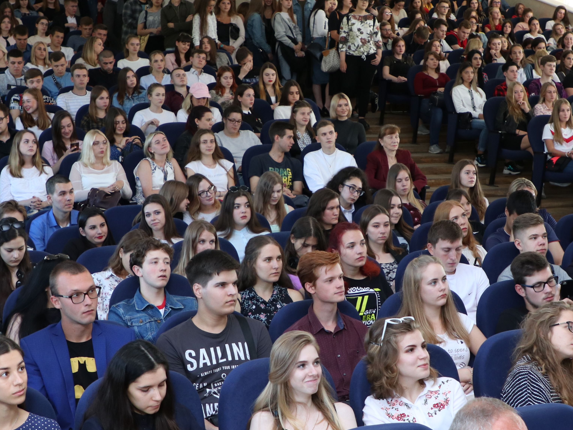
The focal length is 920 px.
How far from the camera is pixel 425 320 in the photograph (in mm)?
3663

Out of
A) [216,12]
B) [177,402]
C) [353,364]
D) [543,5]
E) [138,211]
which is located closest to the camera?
[177,402]

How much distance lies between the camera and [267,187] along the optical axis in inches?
221

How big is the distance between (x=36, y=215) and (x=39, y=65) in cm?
334

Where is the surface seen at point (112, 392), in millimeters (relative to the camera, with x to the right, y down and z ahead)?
(-508, 517, 2727)

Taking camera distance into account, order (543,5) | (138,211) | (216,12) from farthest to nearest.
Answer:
(543,5), (216,12), (138,211)

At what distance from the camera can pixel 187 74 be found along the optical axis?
866 centimetres

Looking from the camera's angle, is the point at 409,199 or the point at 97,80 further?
the point at 97,80

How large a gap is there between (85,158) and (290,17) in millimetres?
4169

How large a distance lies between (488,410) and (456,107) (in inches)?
253

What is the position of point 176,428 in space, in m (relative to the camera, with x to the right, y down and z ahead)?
(-0.33, 0.63, 2.77)

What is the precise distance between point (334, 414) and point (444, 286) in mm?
909

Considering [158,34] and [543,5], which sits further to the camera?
[543,5]

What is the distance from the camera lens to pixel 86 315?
333 centimetres

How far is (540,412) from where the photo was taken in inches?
104

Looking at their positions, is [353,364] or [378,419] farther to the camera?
[353,364]

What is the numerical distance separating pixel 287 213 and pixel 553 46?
6.18 m

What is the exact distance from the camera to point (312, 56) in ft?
31.1

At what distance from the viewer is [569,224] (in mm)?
5665

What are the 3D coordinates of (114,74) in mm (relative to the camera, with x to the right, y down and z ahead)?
(-1605, -1320, 8645)

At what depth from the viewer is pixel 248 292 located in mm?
4075

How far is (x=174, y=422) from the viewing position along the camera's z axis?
2.79 metres

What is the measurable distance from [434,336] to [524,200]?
6.40ft
